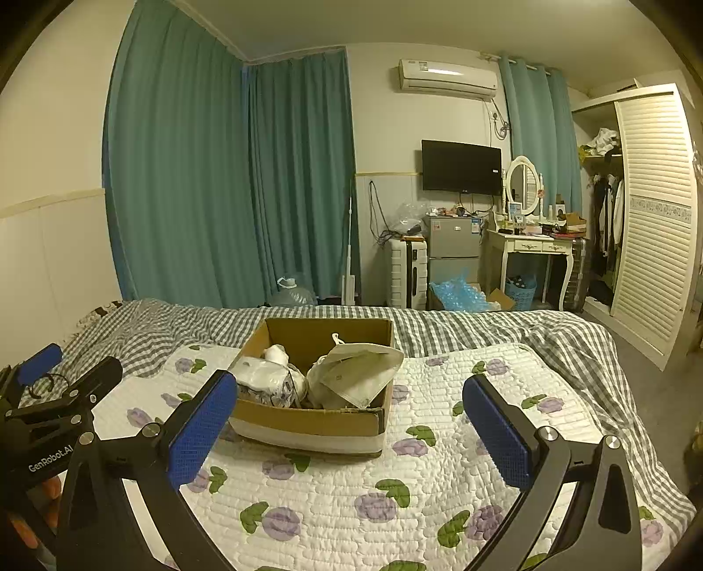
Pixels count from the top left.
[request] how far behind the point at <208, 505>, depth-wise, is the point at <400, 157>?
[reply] Close to 179.8 centimetres.
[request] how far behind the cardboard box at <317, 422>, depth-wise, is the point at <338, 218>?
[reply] Close to 200.7 centimetres.
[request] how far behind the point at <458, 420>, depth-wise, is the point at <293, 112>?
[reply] Close to 161.8 centimetres.
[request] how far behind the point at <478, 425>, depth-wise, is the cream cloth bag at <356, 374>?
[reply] Close to 24.2 centimetres.
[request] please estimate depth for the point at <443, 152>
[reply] The depth is 190.9 centimetres.
